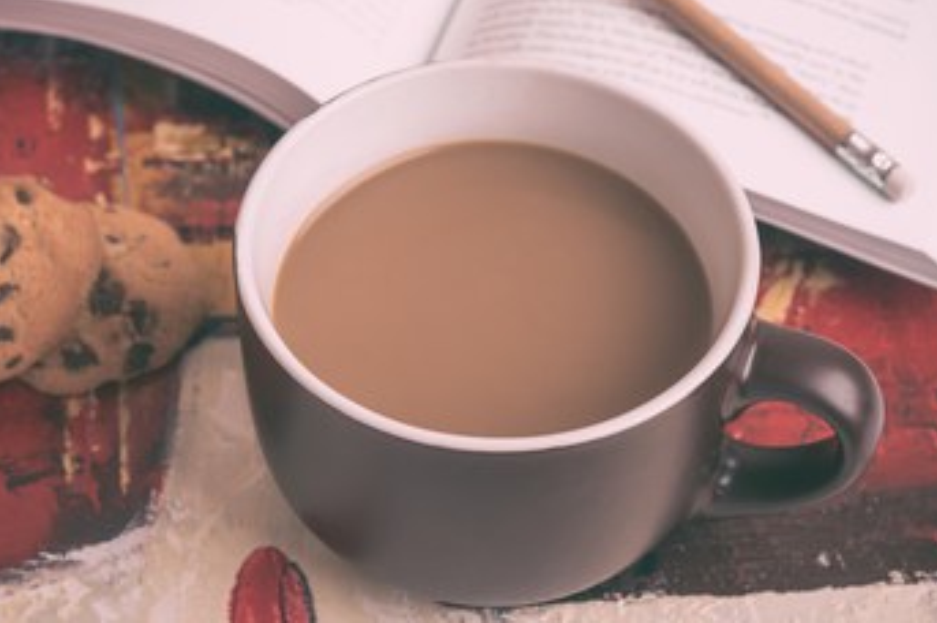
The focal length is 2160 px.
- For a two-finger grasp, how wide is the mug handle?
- Width-wise, the mug handle comes in at 0.028m.
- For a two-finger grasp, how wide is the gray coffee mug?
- Width-wise, the gray coffee mug comes in at 0.100m.
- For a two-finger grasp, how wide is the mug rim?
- Width-wise, the mug rim comes in at 0.094m.
